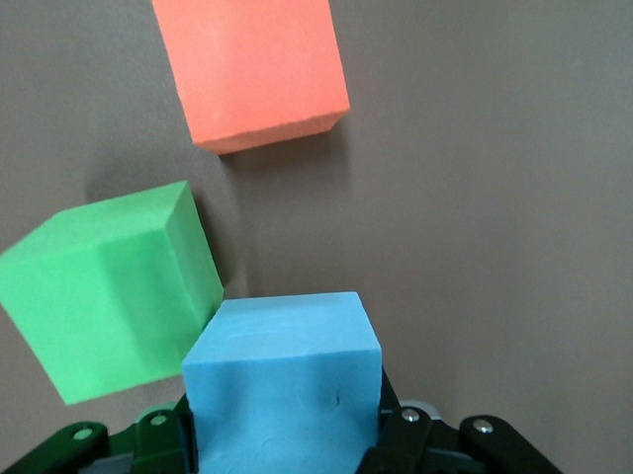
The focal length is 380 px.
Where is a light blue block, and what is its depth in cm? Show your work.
Location: (282, 370)
Endpoints: (185, 383), (380, 383)
Apparent size = 380 − 185 = 195 px
Actual size ≈ 5.8 cm
Distance = focal length × actual size / apparent size = 380 × 5.8 / 195 = 11.3 cm
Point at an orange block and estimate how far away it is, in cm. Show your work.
Location: (258, 69)
Endpoints: (175, 79), (336, 46)
Apparent size = √((336 − 175)² + (79 − 46)²) = 164 px
Actual size ≈ 5.9 cm
Distance = focal length × actual size / apparent size = 380 × 5.9 / 164 = 13.7 cm
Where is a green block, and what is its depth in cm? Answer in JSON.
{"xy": [111, 288], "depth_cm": 13.5}
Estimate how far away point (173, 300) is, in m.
0.141
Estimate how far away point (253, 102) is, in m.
0.138
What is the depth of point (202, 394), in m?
0.113
